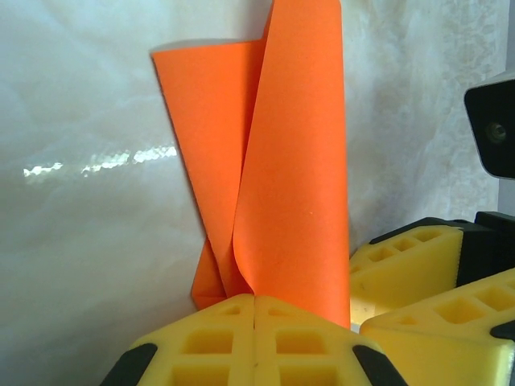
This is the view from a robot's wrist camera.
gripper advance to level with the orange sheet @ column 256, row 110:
1.9 cm
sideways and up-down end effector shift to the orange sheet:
0.0 cm right, 5.5 cm up
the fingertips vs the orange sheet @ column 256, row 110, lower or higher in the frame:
lower
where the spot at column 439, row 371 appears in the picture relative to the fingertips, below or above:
below
